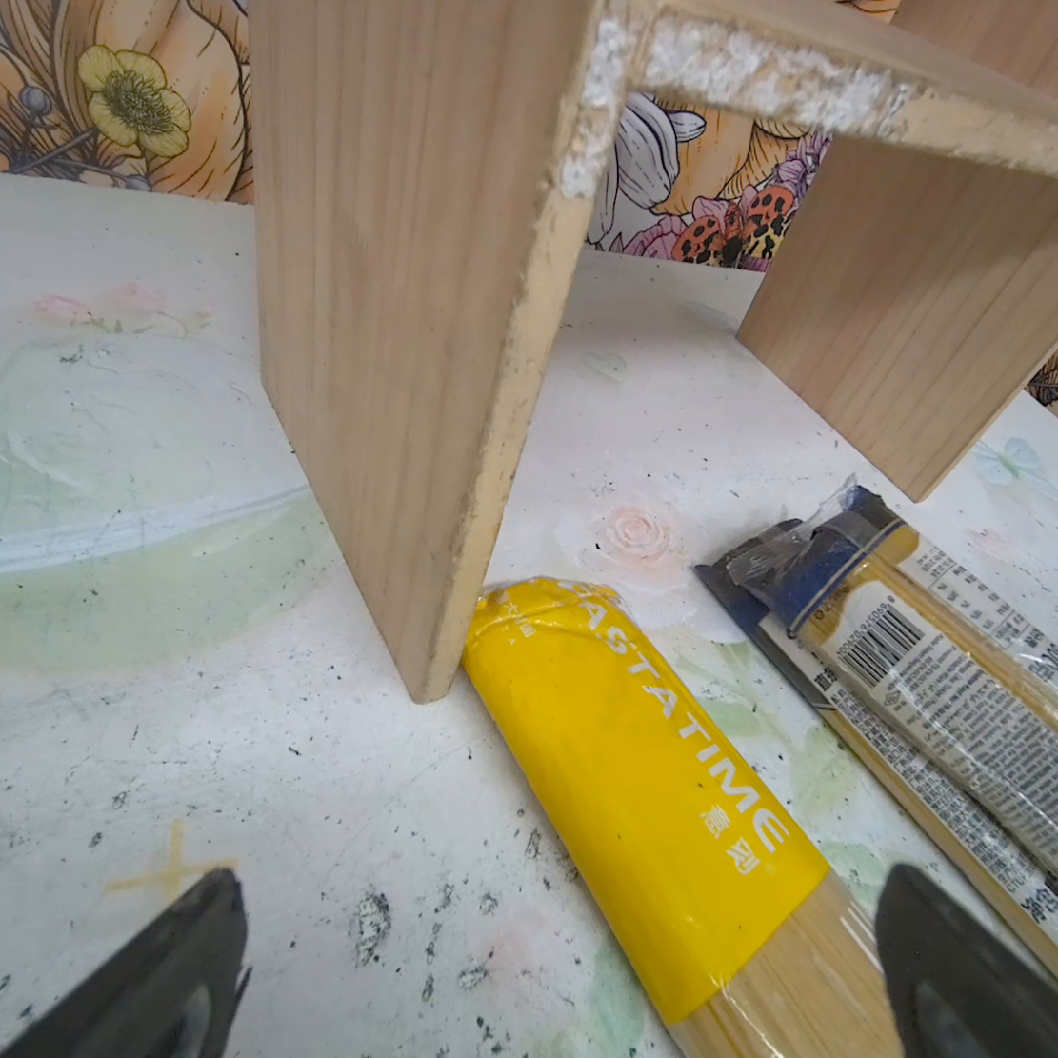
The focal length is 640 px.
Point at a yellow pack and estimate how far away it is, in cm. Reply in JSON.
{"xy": [698, 863], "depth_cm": 21.1}
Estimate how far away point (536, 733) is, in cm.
23.0
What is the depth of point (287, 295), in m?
0.268
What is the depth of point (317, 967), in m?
0.187
